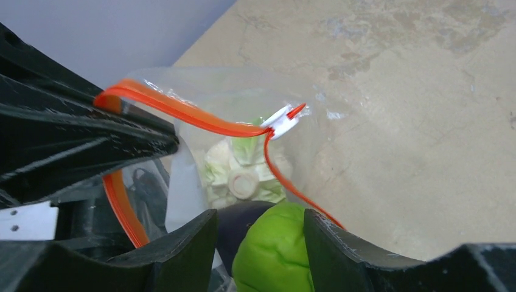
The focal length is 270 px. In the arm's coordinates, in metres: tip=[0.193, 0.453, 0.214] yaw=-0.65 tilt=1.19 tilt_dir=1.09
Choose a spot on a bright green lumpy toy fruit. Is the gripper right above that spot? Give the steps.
Bright green lumpy toy fruit: at (271, 267)
Spot straight below the gripper: (266, 217)
Gap right in the image ≈ 0.006 m
Gap up in the image ≈ -0.027 m
Image right, in the arm's axes = (cos(yaw), sin(yaw)) = (cos(-0.65), sin(-0.65)) = (0.796, -0.605)
Image up, in the arm's axes = (-sin(yaw), cos(yaw)) = (0.605, 0.796)
Move = gap right × image right + gap up × image up = 0.006 × (0.796, -0.605) + (-0.027) × (0.605, 0.796) = (-0.012, -0.025) m
New position = tip + move = (0.193, 0.453) + (-0.012, -0.025) = (0.181, 0.428) m
Distance to move = √((-0.012)² + (-0.025)²) = 0.028 m
Lined up (within 0.02 m)? 0.028 ≥ 0.02, so no
